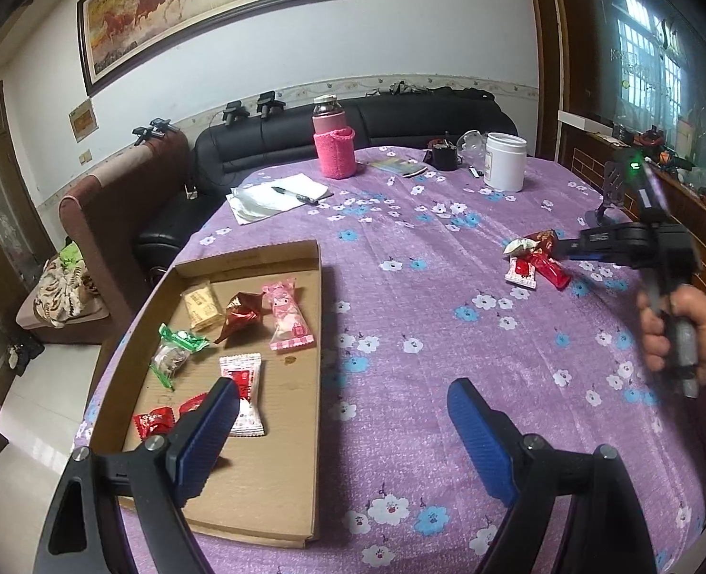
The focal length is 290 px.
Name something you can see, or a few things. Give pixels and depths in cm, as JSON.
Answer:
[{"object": "white plastic jar", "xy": [506, 161], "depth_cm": 46.1}, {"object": "pink knitted bottle sleeve", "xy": [334, 152], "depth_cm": 55.7}, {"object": "plain brown cardboard tray", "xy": [272, 480], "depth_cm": 17.0}]

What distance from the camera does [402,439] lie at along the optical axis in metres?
0.192

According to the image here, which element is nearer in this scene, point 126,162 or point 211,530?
point 211,530

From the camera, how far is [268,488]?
16.5 centimetres

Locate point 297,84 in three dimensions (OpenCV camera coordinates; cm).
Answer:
(-31.3, -118.6, 139.1)

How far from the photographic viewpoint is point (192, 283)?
351 mm

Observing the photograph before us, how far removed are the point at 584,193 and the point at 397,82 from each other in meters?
1.360

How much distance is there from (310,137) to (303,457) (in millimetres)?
1502

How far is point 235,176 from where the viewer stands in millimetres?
1414

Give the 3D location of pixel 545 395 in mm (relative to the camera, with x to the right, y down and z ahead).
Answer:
(166, 90, 198)

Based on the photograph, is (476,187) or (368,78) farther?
(368,78)

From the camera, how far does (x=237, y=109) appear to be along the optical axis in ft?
4.536

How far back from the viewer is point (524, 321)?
26.3 cm

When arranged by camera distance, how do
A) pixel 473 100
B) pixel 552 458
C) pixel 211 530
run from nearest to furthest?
1. pixel 552 458
2. pixel 211 530
3. pixel 473 100

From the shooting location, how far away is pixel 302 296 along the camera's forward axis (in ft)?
1.047

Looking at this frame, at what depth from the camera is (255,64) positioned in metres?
1.282

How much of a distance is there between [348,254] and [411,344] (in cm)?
16.0

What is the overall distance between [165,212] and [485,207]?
4.758ft
